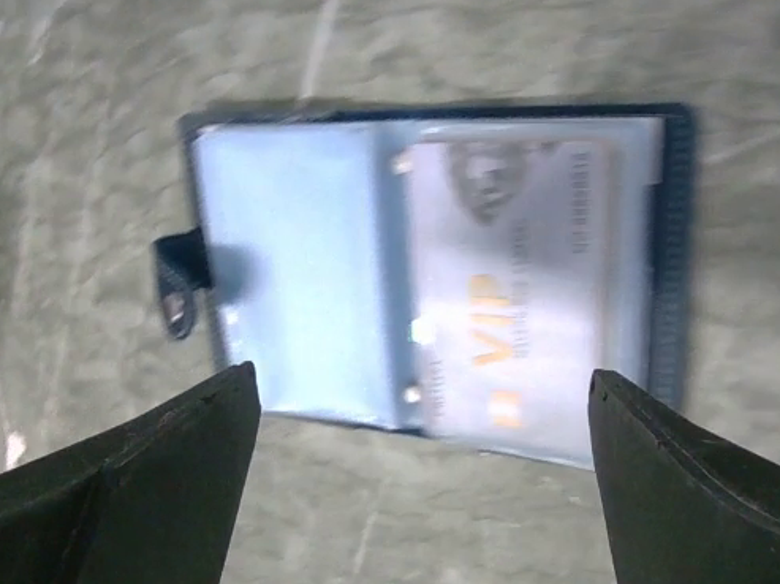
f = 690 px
<question>How much lateral travel brings the tool tip in line with the pale credit card located at (510, 197)?</question>
<answer>0.022m right.</answer>
<question>State the distance between the gripper fingertips and the card holder located at (435, 252).</question>
<answer>~0.054m.</answer>
<question>What is the forward (approach-axis) distance from the jaw tips to the pale credit card located at (510, 197)?</question>
<answer>~0.054m.</answer>
